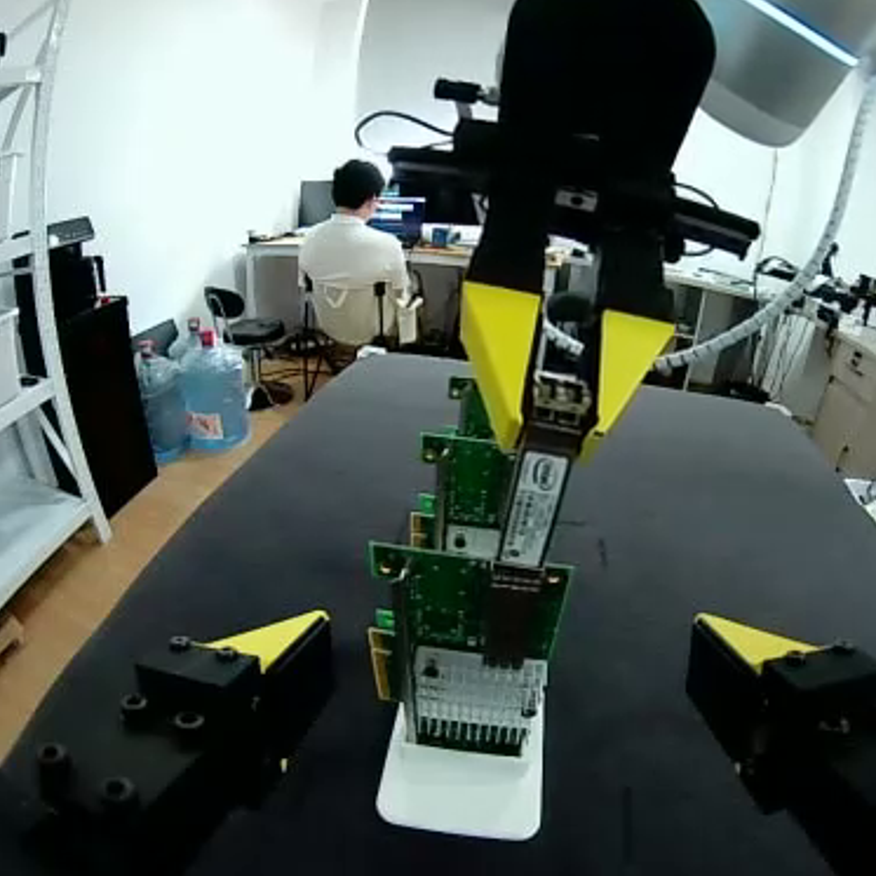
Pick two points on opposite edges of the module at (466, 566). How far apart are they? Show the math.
Physical span ≈ 6.5 cm
Endpoints: (371, 544), (568, 590)
Span in pixels = √((568 − 371)² + (590 − 544)²) = 202 px
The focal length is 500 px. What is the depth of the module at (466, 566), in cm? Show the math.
Distance from the camera = focal length × physical span / span in pixels = 500 × 6.5 / 202 = 16.1 cm
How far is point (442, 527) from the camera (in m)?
0.23
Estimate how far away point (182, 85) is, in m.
1.52
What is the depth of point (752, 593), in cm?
35.3
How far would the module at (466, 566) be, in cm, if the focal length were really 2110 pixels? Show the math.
Distance from the camera = focal length × physical span / span in pixels = 2110 × 6.5 / 202 = 67.9 cm
